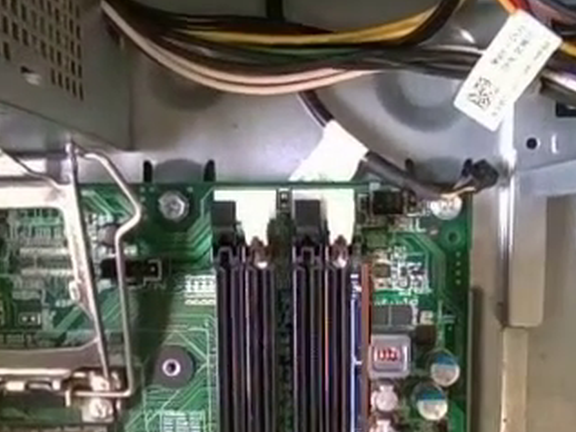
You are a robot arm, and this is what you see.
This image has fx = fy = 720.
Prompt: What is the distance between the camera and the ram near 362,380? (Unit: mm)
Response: 184mm

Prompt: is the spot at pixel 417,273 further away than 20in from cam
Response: no

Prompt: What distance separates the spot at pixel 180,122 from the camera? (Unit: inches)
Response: 8.0in

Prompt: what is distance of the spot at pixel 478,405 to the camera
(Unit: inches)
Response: 7.9in

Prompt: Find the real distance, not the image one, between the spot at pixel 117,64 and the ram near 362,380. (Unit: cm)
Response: 10.4cm

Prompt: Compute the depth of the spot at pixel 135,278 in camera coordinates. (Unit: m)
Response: 0.190m

